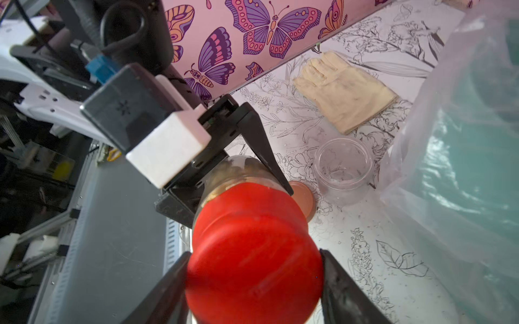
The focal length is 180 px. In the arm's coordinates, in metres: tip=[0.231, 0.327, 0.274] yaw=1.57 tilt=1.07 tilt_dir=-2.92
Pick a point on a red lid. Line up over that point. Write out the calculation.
Red lid: at (255, 280)
Spot straight below the gripper: (256, 262)
Gap right in the picture ≈ 0.006 m
Gap up in the picture ≈ -0.007 m
Picture right, in the arm's axes = (cos(yaw), sin(yaw)) = (cos(1.57), sin(1.57)) = (0.001, 1.000)
Picture up, in the arm's axes = (-sin(yaw), cos(yaw)) = (-1.000, 0.001)
Move = gap right · picture right + gap up · picture up = 0.006 · (0.001, 1.000) + (-0.007) · (-1.000, 0.001) = (0.007, 0.006) m
Target = tip + move = (0.231, 0.327) + (0.007, 0.006) = (0.238, 0.333) m
Length of the move = √(0.007² + 0.006²) = 0.009 m
Lined up before the move (within 0.02 m)? 0.009 < 0.02, so yes
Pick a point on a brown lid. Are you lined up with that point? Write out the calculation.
Brown lid: at (303, 196)
Spot straight below the gripper: (256, 262)
Gap right in the picture ≈ 0.002 m
Gap up in the picture ≈ 0.126 m
Picture right, in the arm's axes = (cos(yaw), sin(yaw)) = (cos(1.57), sin(1.57)) = (0.001, 1.000)
Picture up, in the arm's axes = (-sin(yaw), cos(yaw)) = (-1.000, 0.001)
Move = gap right · picture right + gap up · picture up = 0.002 · (0.001, 1.000) + 0.126 · (-1.000, 0.001) = (-0.126, 0.002) m
Target = tip + move = (0.231, 0.327) + (-0.126, 0.002) = (0.105, 0.329) m
Length of the move = √((-0.126)² + 0.002²) = 0.126 m
Lined up (within 0.02 m)? 0.126 ≥ 0.02, so no
